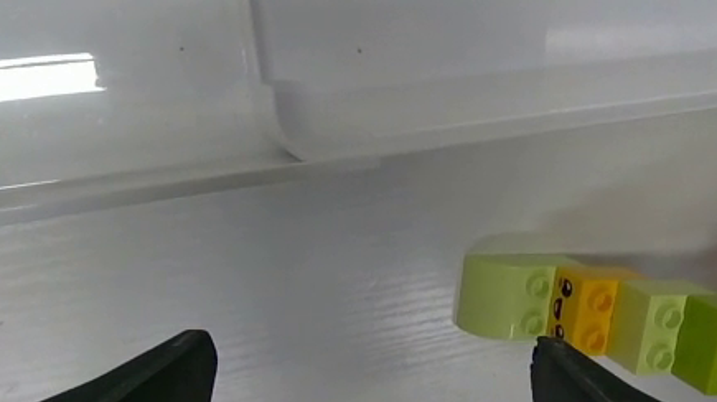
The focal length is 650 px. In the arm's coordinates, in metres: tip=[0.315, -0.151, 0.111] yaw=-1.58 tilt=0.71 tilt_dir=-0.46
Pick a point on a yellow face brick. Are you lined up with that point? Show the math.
Yellow face brick: pixel (585, 290)
Going straight down, the gripper lands at: (280, 257)
Gap right in the image ≈ 0.108 m
Gap up in the image ≈ -0.012 m
Image right, in the arm's axes = (cos(yaw), sin(yaw)) = (cos(-1.58), sin(-1.58)) = (-0.009, -1.000)
Image up, in the arm's axes = (-sin(yaw), cos(yaw)) = (1.000, -0.009)
Move = gap right × image right + gap up × image up = 0.108 × (-0.009, -1.000) + (-0.012) × (1.000, -0.009) = (-0.013, -0.108) m
New position = tip + move = (0.315, -0.151) + (-0.013, -0.108) = (0.302, -0.259) m
Distance to move = √((-0.013)² + (-0.108)²) = 0.109 m
Lined up (within 0.02 m)? 0.109 ≥ 0.02, so no
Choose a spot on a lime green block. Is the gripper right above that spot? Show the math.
Lime green block: pixel (648, 310)
Going straight down, the gripper lands at: (280, 257)
Gap right in the image ≈ 0.122 m
Gap up in the image ≈ -0.016 m
Image right, in the arm's axes = (cos(yaw), sin(yaw)) = (cos(-1.58), sin(-1.58)) = (-0.009, -1.000)
Image up, in the arm's axes = (-sin(yaw), cos(yaw)) = (1.000, -0.009)
Move = gap right × image right + gap up × image up = 0.122 × (-0.009, -1.000) + (-0.016) × (1.000, -0.009) = (-0.017, -0.122) m
New position = tip + move = (0.315, -0.151) + (-0.017, -0.122) = (0.298, -0.273) m
Distance to move = √((-0.017)² + (-0.122)²) = 0.123 m
Lined up (within 0.02 m)? 0.123 ≥ 0.02, so no
